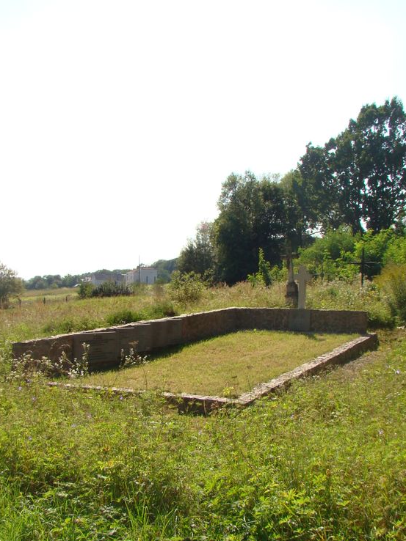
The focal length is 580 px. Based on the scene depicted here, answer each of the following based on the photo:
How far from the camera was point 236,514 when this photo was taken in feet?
9.80

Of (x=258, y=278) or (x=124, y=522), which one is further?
(x=258, y=278)

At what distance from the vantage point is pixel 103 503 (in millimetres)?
3210

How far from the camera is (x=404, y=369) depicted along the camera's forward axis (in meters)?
6.71

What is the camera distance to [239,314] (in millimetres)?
13517

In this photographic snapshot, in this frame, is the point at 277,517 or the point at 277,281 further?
the point at 277,281

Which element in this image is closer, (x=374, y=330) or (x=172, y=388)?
(x=172, y=388)

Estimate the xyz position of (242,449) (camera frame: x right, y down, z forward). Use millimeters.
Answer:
(260, 1174, 3736)

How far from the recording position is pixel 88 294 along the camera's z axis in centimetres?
2761

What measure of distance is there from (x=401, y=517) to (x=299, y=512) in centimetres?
48

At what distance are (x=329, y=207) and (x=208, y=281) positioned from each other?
1131 inches

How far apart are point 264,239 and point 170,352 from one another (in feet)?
88.5

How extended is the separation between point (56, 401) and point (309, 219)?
43427 mm

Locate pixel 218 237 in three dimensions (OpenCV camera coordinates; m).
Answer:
(0.95, -1.98, 35.66)

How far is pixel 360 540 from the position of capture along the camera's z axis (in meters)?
2.64

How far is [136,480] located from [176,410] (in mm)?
2160

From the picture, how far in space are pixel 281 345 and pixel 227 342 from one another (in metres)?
1.07

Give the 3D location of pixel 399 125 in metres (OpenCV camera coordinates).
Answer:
(14.49, -10.64, 43.16)

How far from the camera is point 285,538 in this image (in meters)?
2.74

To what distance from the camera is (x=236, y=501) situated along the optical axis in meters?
3.07

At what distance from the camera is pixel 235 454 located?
3639mm

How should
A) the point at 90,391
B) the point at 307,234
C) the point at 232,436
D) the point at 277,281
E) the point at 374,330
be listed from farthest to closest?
the point at 307,234 → the point at 277,281 → the point at 374,330 → the point at 90,391 → the point at 232,436

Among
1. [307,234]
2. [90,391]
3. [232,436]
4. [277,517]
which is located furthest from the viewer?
[307,234]
